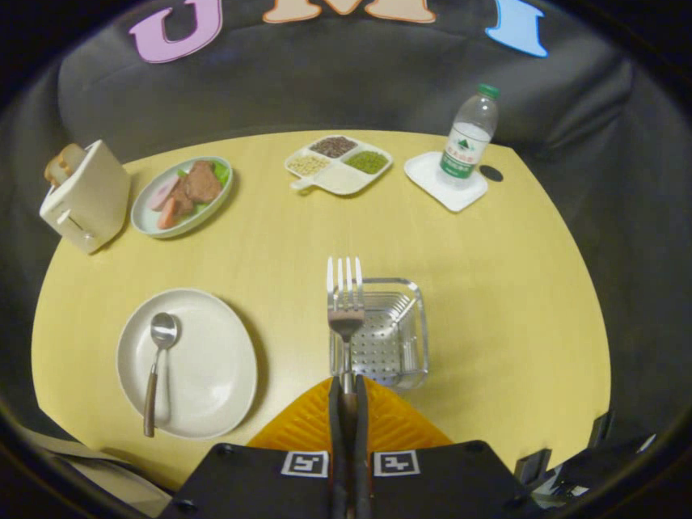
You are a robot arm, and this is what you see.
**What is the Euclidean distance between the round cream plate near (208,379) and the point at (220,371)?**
21 millimetres

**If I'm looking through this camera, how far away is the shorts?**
I can't spot any shorts.

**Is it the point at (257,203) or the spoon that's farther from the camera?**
the point at (257,203)

